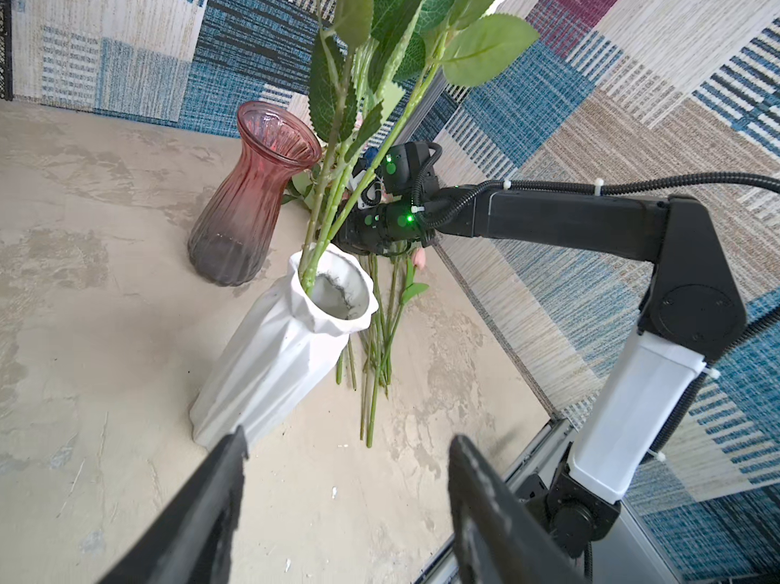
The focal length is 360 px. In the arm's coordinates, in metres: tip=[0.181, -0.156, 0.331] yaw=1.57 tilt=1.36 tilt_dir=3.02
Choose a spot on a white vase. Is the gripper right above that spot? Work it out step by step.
White vase: at (289, 339)
Spot straight below the gripper: below the picture
Offset right in the picture: about 0.022 m
Offset up in the picture: about 0.116 m
Picture right, in the arm's axes = (cos(yaw), sin(yaw)) = (cos(1.57), sin(1.57)) = (0.001, 1.000)
Picture up, in the arm's axes = (-sin(yaw), cos(yaw)) = (-1.000, 0.001)
Move = offset right * picture right + offset up * picture up = 0.022 * (0.001, 1.000) + 0.116 * (-1.000, 0.001) = (-0.116, 0.022) m
New position = tip + move = (0.181, -0.156) + (-0.116, 0.022) = (0.065, -0.134) m
Length of the move = sqrt((-0.116)^2 + 0.022^2) = 0.118 m
Lined up (within 0.02 m)? 0.118 >= 0.02, so no
